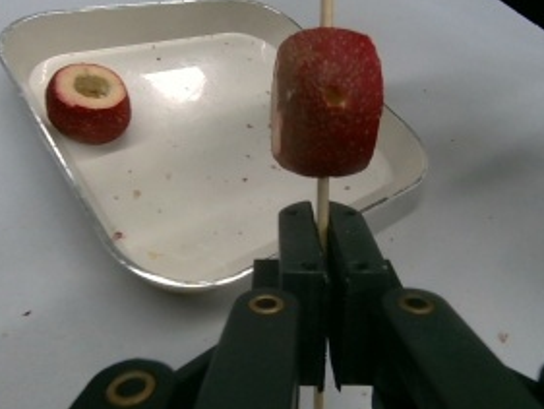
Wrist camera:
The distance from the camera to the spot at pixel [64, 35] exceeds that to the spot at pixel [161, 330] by 6.2 cm.
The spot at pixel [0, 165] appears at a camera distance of 15.2 cm.
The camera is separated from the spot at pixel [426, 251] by 18.3 cm.
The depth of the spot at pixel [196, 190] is 16.5 cm.
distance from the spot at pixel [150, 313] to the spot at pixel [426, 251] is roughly 11.9 cm
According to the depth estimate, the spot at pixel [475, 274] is 18.2 cm from the camera.
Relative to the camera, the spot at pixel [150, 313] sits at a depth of 13.3 cm.
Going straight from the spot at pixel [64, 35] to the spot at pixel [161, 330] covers 14.4 cm.
